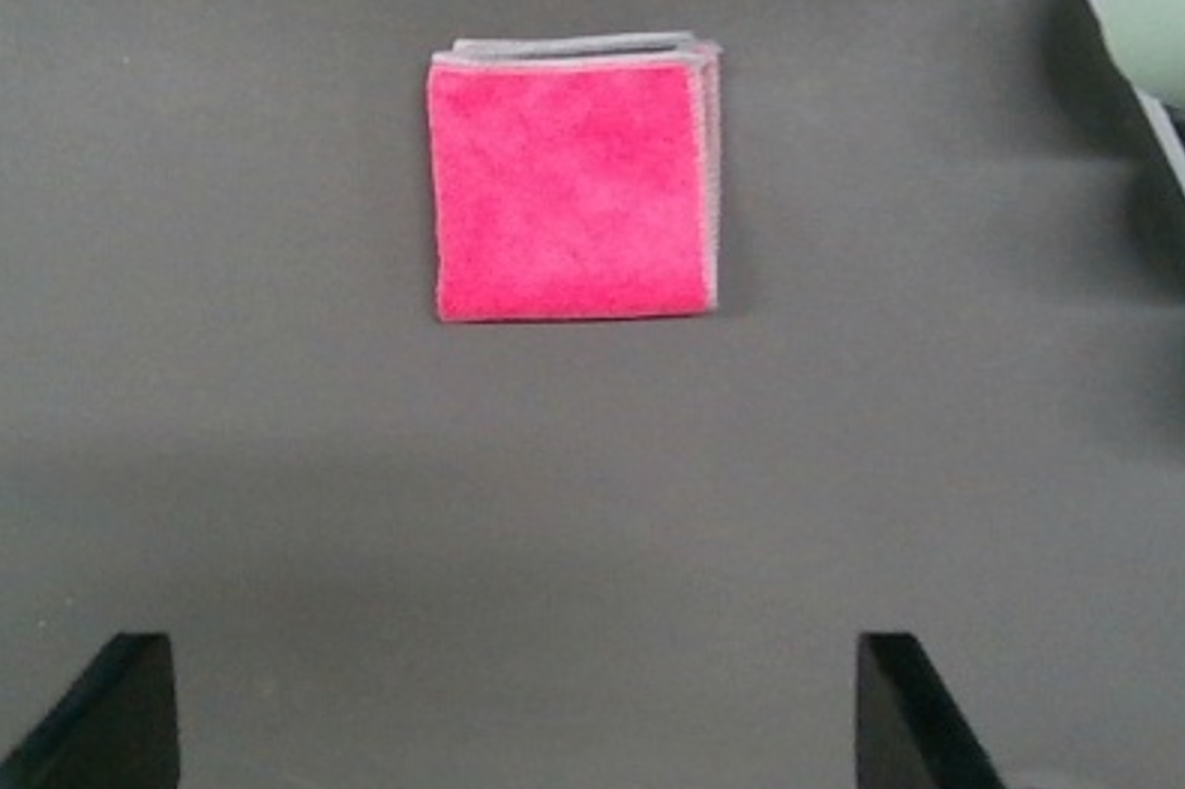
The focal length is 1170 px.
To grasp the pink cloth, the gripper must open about 11.9 centimetres.
